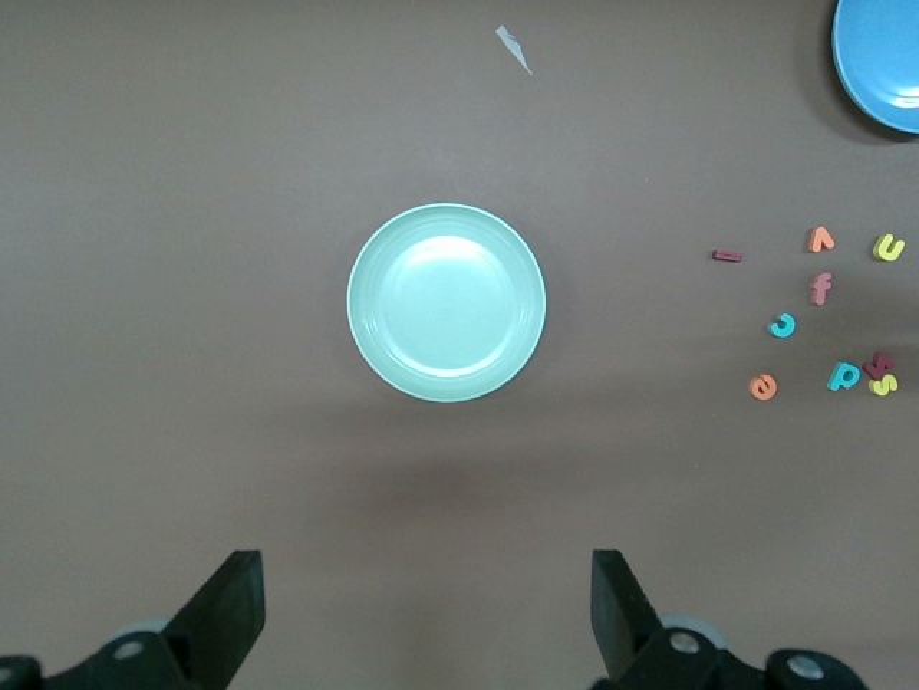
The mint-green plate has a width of 19.8 centimetres.
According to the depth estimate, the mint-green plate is 57.1 centimetres from the camera.
